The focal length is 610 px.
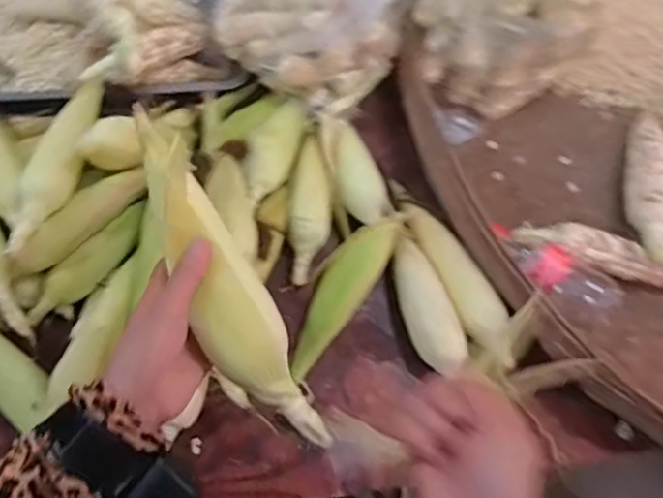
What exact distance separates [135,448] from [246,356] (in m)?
0.091

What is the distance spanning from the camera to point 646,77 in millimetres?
1014

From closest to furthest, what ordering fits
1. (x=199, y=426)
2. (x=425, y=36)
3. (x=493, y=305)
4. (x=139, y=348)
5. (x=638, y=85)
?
(x=139, y=348), (x=199, y=426), (x=493, y=305), (x=425, y=36), (x=638, y=85)

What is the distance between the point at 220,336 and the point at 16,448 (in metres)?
0.144

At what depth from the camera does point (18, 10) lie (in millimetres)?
867

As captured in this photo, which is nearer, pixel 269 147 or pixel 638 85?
pixel 269 147

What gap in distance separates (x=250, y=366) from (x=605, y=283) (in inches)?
21.76

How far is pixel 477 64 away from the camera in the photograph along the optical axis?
2.854 ft

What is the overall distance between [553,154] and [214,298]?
2.277 ft

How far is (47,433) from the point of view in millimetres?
365

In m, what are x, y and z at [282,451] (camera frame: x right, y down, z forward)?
(-0.062, 0.228, 0.724)

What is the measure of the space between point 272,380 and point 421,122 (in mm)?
517

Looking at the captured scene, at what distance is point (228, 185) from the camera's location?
71.9 cm

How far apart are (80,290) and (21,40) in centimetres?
44.1

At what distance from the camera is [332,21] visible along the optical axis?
2.636ft

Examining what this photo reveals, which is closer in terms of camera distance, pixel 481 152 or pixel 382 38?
pixel 382 38

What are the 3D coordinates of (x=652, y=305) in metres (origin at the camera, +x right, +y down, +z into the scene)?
(0.397, 0.066, 0.898)

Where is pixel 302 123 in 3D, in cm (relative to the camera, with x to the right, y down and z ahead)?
(-4.4, -17.6, 85.1)

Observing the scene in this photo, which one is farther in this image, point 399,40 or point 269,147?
point 399,40

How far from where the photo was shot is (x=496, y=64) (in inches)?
34.82

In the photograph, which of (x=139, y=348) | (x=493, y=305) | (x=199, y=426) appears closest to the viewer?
(x=139, y=348)

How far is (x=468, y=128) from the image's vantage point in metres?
0.925

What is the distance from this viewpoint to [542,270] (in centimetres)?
78.9
